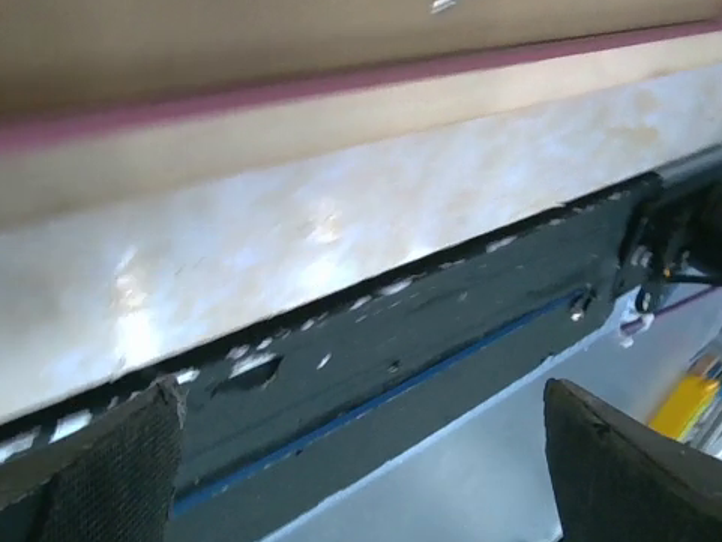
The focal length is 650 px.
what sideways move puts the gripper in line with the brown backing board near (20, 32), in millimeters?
It comes to 61 mm left.
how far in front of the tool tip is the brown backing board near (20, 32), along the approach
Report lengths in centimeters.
About 2.8 cm along the axis.
